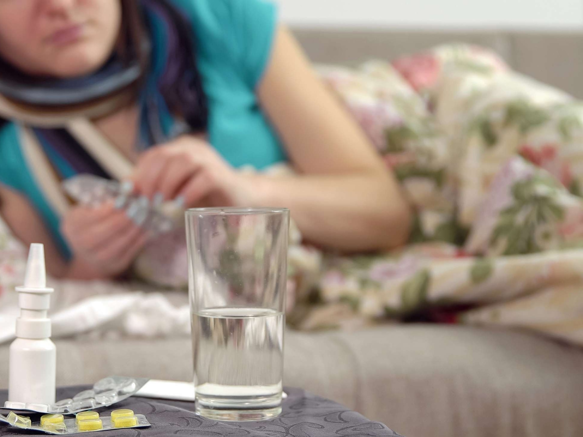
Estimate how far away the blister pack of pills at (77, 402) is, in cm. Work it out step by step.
Endpoints: (12, 409), (144, 378)
Real span ≈ 8.7 cm
Span in the image = √((144 − 12)² + (409 − 378)²) = 136 px
Focal length ≈ 1990 px
Distance = focal length × real span ÷ span in the image = 1990 × 8.7 ÷ 136 = 127.3 cm
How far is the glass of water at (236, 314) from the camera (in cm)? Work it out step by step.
Endpoints: (236, 208), (236, 420)
Real span ≈ 13.4 cm
Span in the image = 420 − 208 = 212 px
Distance = focal length × real span ÷ span in the image = 1990 × 13.4 ÷ 212 = 125.8 cm
